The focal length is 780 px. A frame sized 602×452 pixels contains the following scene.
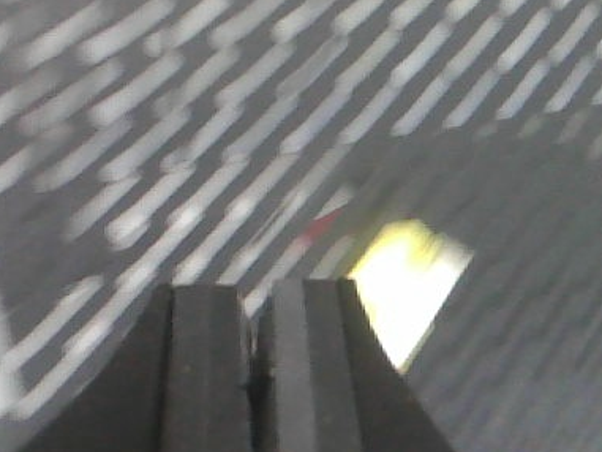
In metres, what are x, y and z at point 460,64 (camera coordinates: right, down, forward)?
(0.047, -0.048, 0.228)

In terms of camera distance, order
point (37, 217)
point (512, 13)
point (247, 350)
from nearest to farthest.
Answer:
point (247, 350), point (37, 217), point (512, 13)

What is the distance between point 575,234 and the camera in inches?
10.55

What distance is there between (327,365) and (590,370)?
0.236 metres

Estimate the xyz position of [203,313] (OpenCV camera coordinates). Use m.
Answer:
(-0.013, 0.011, 0.102)

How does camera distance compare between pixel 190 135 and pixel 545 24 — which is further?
pixel 545 24

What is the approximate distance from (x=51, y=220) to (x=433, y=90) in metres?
0.114

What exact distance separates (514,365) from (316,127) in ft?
0.396

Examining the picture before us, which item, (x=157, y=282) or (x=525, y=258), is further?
(x=525, y=258)

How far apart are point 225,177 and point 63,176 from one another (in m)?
0.045

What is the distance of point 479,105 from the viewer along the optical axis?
236 millimetres

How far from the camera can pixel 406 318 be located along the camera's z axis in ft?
0.850

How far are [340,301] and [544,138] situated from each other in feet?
0.536

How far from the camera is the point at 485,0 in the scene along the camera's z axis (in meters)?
0.223

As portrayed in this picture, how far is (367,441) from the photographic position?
0.268 ft

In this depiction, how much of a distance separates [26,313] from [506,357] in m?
0.162

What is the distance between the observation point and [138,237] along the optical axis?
21.6 centimetres

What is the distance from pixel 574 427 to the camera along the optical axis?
12.32 inches

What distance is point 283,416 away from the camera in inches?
3.36

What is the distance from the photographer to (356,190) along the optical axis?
233mm

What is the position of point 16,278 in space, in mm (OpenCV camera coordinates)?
(-78, 15, 213)

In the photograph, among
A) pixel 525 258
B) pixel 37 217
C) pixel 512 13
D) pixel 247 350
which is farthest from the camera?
pixel 525 258
